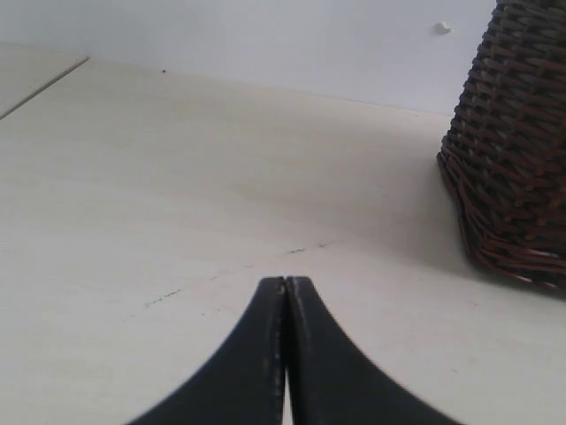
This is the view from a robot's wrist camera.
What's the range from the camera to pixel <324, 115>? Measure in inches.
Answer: Approximately 23.5 in.
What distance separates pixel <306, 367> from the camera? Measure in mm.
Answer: I'd estimate 74 mm.
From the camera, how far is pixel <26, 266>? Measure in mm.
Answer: Approximately 329 mm.
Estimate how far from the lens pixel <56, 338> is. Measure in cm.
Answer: Maybe 28.4 cm.
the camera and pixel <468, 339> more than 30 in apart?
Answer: no
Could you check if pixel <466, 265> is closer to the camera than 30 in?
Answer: yes
